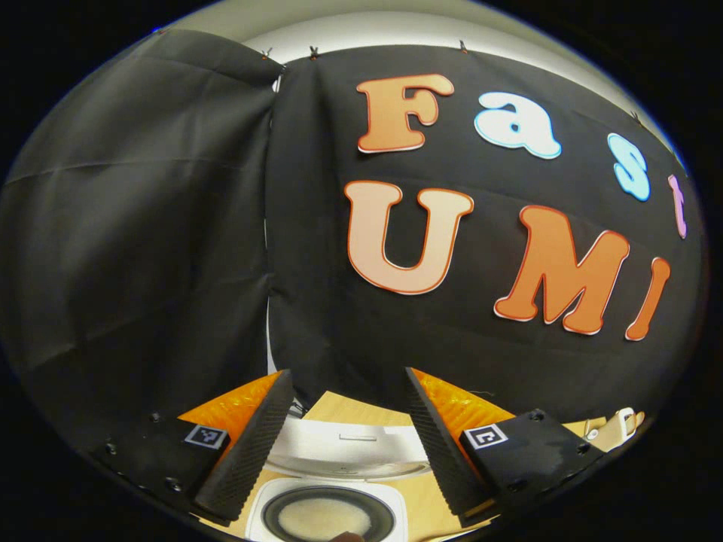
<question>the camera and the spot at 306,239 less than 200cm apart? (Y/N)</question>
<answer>Y</answer>
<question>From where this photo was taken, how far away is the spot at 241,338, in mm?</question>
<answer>764mm</answer>
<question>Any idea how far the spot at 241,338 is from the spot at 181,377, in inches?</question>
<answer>11.6in</answer>
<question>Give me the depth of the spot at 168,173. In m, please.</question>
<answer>0.390m</answer>
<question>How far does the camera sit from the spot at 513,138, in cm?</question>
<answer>43.2cm</answer>
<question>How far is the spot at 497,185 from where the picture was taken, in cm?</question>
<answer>48.3cm</answer>
